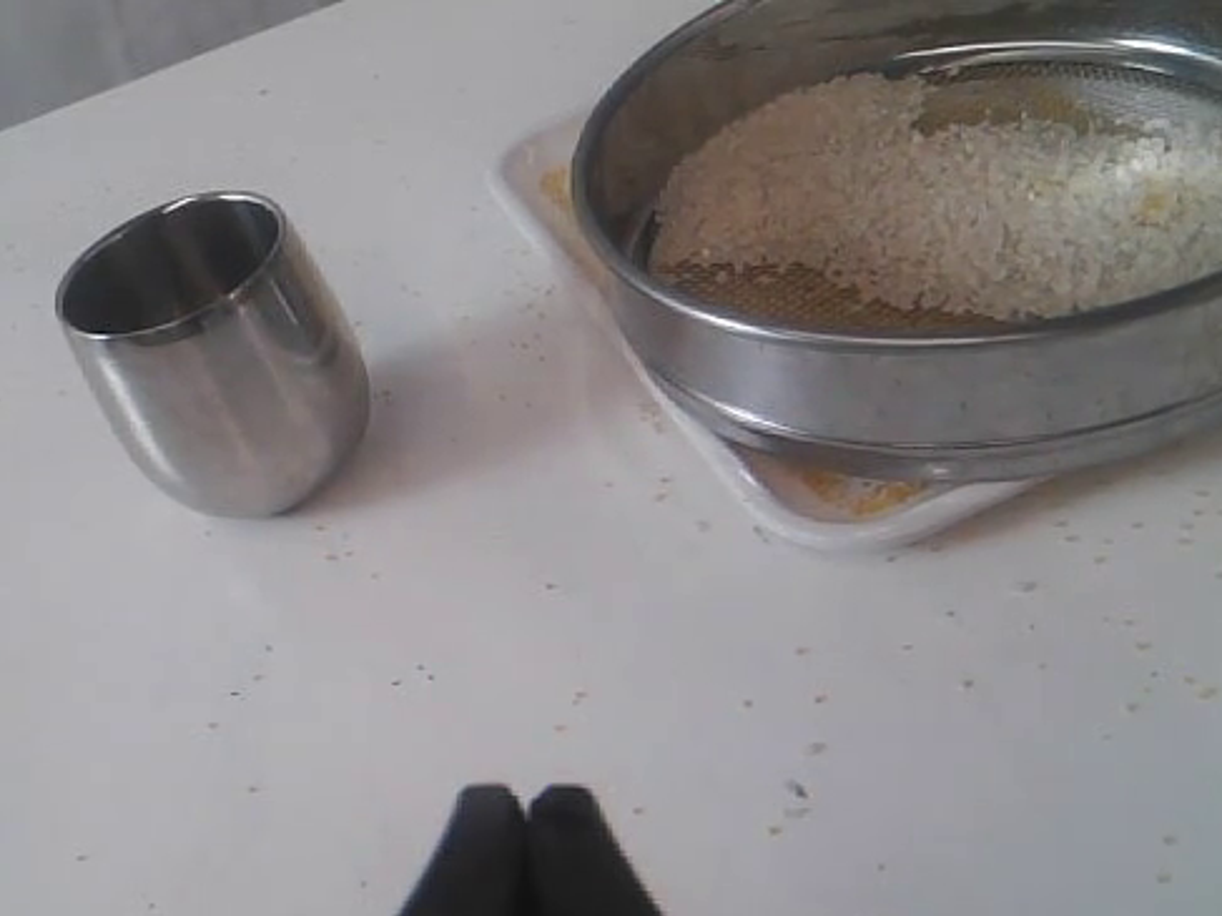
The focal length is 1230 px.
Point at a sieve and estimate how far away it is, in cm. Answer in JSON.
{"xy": [914, 380], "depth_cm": 26.7}
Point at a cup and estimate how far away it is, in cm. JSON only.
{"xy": [209, 352], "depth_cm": 32.0}
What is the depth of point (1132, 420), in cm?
27.2
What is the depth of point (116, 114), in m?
0.627
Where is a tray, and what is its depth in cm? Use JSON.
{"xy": [814, 500], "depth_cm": 31.9}
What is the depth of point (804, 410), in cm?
29.0
